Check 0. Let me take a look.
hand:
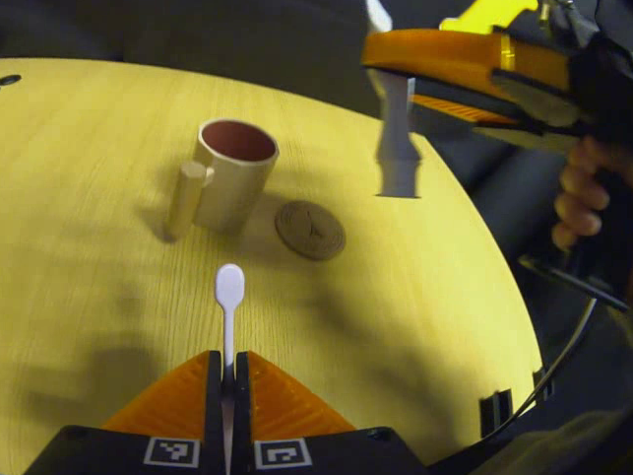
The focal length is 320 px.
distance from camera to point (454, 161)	854 millimetres.
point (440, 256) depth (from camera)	463 millimetres.
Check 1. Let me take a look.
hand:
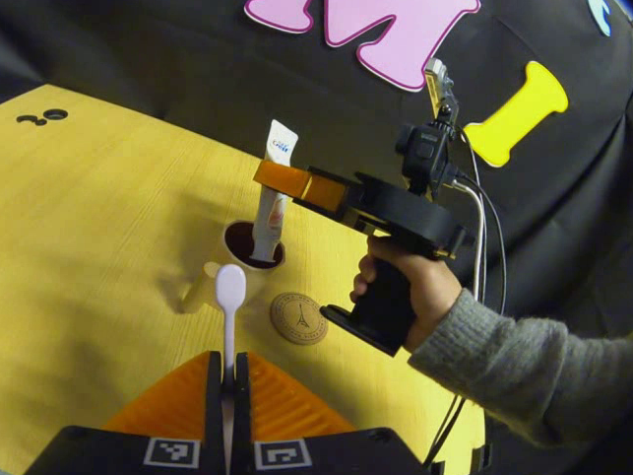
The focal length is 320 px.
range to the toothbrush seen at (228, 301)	140 millimetres.
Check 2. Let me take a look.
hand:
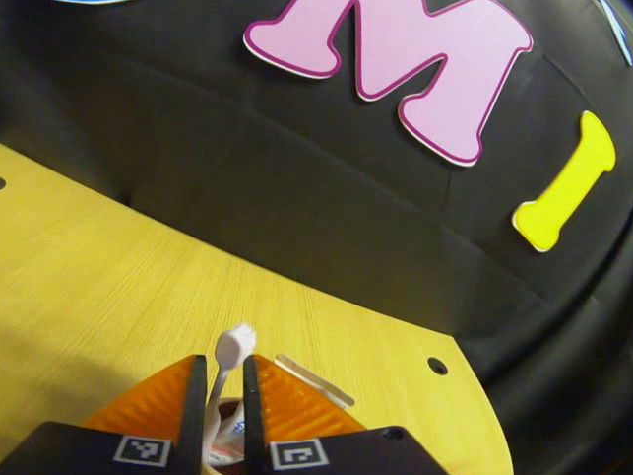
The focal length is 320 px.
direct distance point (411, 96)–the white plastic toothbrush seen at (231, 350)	386 millimetres.
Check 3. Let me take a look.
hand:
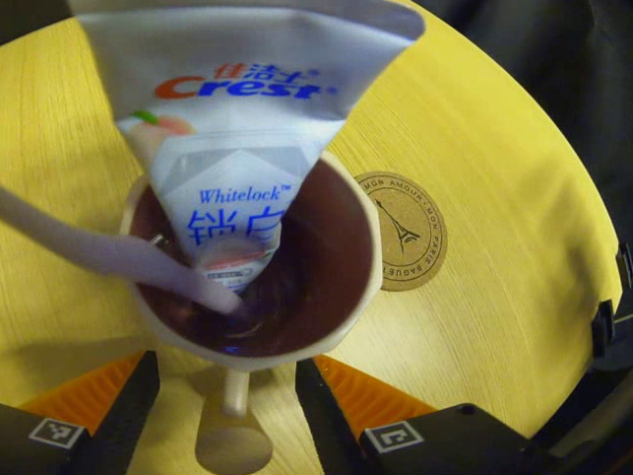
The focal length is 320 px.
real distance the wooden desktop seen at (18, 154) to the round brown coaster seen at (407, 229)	292 millimetres.
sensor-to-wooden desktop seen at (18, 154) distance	143 millimetres.
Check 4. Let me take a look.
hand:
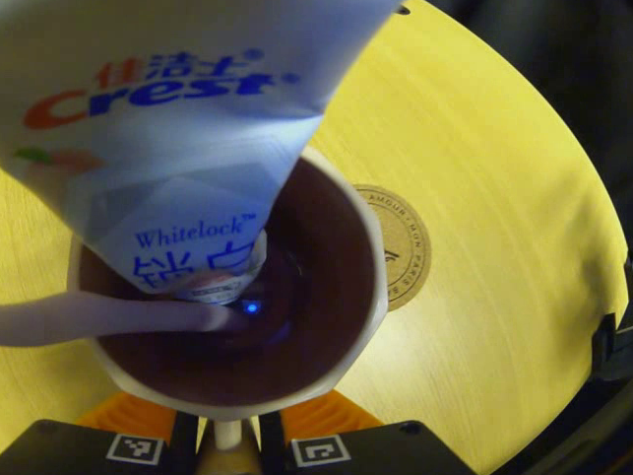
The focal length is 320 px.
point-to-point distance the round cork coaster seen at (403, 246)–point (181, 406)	177 millimetres.
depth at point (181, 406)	64 millimetres.
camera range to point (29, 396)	112 millimetres.
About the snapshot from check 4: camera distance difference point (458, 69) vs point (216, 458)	240 millimetres.
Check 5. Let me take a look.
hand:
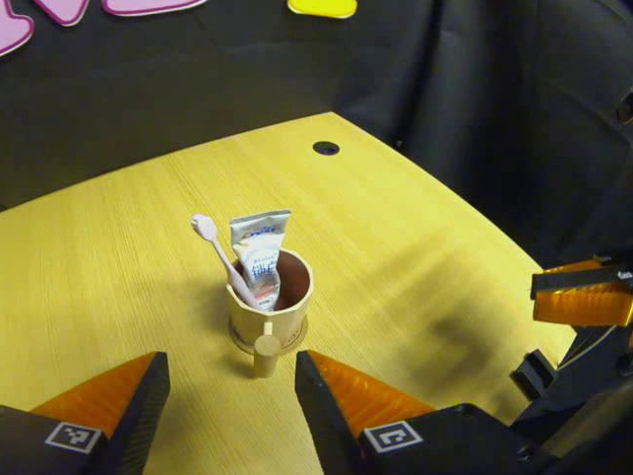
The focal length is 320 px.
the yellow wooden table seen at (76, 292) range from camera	318 millimetres.
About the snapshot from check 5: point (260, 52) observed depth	451 millimetres.
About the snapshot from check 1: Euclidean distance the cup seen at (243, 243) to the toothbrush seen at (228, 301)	242 millimetres.
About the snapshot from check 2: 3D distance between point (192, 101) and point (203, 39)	96 millimetres.
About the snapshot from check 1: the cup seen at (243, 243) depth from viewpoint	376 millimetres.
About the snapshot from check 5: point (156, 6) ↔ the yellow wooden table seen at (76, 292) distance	463 millimetres.
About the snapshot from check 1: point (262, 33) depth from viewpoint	442 millimetres.
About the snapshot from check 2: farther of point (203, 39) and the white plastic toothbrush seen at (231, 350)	Point (203, 39).
